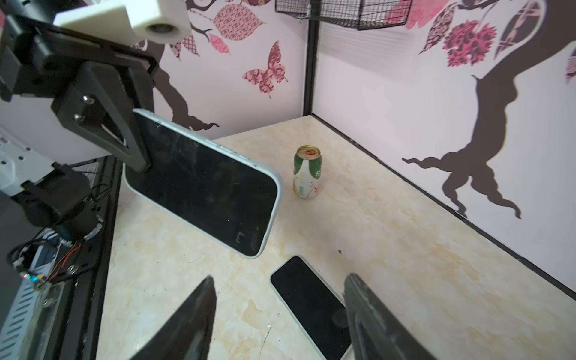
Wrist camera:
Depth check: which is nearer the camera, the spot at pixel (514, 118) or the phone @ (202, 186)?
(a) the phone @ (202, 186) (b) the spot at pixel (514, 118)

(a) the phone @ (202, 186)

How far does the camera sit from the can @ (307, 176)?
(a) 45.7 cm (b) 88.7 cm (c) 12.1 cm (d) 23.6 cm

(a) 45.7 cm

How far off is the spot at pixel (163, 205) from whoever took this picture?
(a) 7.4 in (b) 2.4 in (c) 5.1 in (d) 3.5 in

(a) 7.4 in

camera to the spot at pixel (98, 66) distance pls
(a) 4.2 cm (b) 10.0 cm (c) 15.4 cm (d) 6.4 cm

(c) 15.4 cm

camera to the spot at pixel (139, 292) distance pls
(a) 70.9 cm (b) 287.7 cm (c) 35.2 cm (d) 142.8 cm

(c) 35.2 cm

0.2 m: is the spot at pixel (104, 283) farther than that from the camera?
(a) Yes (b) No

(a) Yes

